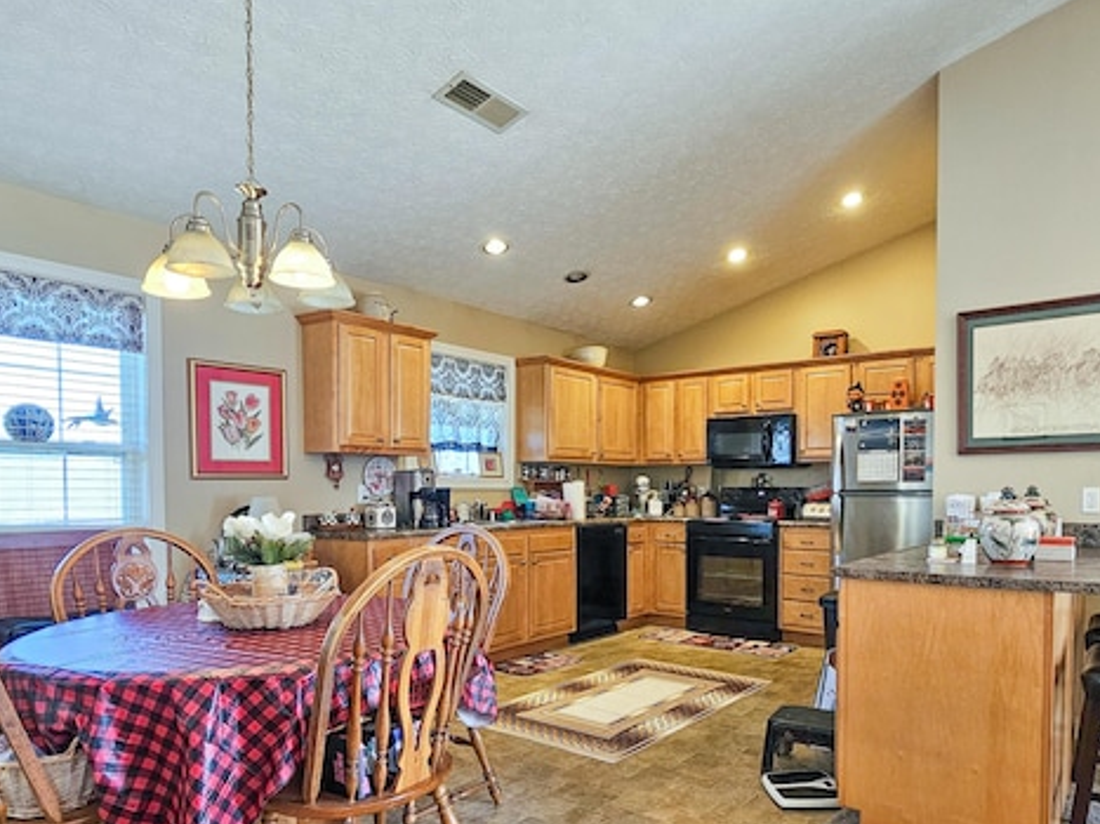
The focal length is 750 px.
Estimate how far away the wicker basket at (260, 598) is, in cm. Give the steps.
Opposite edges: (198, 600), (338, 595)
True size: about 38.6 cm
Apparent size = sqrt((338 - 198)^2 + (600 - 595)^2) = 140 px
Distance = focal length * true size / apparent size = 750 * 38.6 / 140 = 206.8 cm
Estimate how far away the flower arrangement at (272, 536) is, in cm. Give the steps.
Opposite edges: (220, 540), (313, 539)
True size: about 26.2 cm
Apparent size = sqrt((313 - 220)^2 + (540 - 539)^2) = 93 px
Distance = focal length * true size / apparent size = 750 * 26.2 / 93 = 211.3 cm
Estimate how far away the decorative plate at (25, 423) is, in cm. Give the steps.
Opposite edges: (3, 422), (54, 422)
True size: about 23.2 cm
Apparent size = 54 - 3 = 51 px
Distance = focal length * true size / apparent size = 750 * 23.2 / 51 = 341.2 cm
